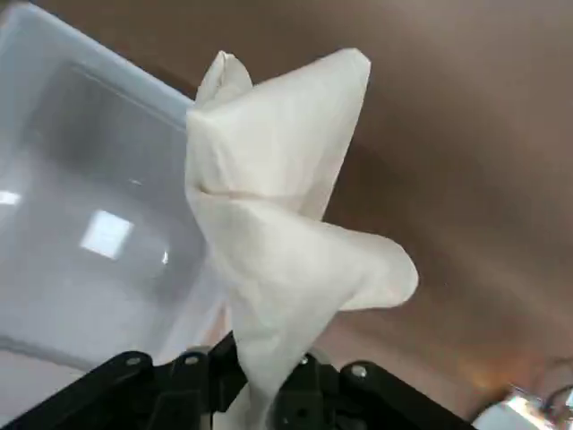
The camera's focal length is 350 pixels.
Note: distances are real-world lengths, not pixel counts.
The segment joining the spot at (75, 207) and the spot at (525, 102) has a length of 0.614 m.
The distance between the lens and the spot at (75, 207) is 0.363 m.
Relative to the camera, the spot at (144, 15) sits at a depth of 0.353 m.
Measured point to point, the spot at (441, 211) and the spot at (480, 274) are 0.132 m apart.
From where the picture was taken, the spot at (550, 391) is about 0.633 m away.
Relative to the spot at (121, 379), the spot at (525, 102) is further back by 0.411 m.
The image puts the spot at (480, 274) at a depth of 0.538 m.
